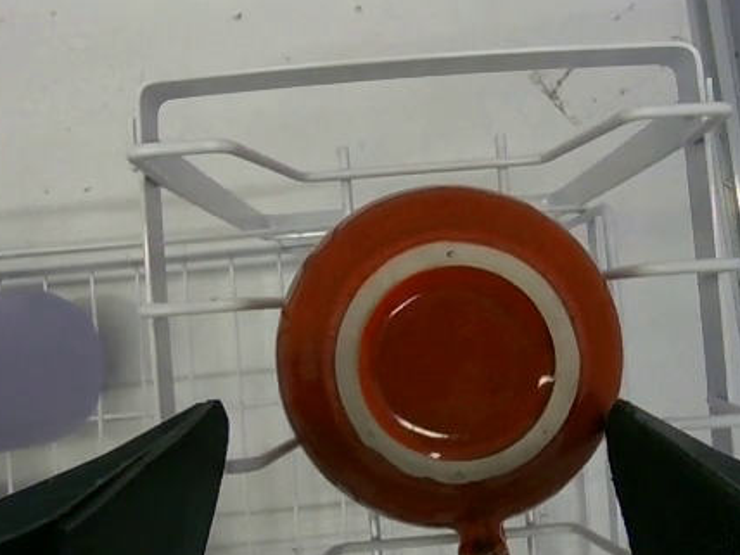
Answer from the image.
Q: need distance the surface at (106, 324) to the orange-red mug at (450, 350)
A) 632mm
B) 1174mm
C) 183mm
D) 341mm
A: D)
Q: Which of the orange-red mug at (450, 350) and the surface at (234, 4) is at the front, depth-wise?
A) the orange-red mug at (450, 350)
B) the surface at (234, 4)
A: A)
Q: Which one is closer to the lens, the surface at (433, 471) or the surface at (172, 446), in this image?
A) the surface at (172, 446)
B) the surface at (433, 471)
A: A)
